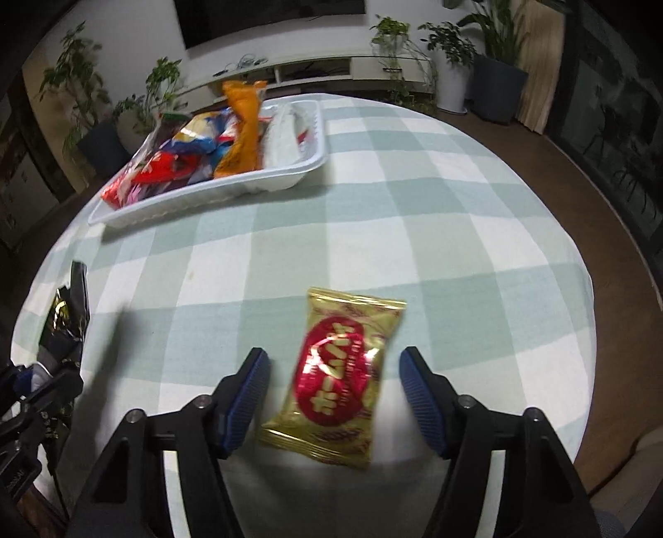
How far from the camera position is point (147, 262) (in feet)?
0.565

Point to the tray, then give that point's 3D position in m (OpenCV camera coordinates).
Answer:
(207, 199), at (-0.108, -0.076, 0.192)

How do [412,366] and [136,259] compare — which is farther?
[136,259]

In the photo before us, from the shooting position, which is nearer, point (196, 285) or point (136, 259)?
point (196, 285)

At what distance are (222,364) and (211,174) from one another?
181 millimetres

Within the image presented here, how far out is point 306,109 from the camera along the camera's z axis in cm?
27.1

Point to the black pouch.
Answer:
(68, 315)

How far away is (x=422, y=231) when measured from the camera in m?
0.162

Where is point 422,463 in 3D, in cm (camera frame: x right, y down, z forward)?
(4.1, 8.1, 9.1)

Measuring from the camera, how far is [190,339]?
13.3 cm

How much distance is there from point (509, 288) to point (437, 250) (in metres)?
0.054

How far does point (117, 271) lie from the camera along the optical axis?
17.2cm

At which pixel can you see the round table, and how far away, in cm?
(414, 207), 17.6 cm

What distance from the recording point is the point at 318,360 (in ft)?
0.336

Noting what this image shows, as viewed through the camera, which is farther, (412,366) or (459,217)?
(459,217)

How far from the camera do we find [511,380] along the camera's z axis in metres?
0.105

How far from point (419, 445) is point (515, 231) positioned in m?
0.168

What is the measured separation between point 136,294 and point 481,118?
2.217 meters

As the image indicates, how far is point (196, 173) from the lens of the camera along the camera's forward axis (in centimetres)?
20.5

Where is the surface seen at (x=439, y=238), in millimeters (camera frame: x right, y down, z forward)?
(72, -33, 158)
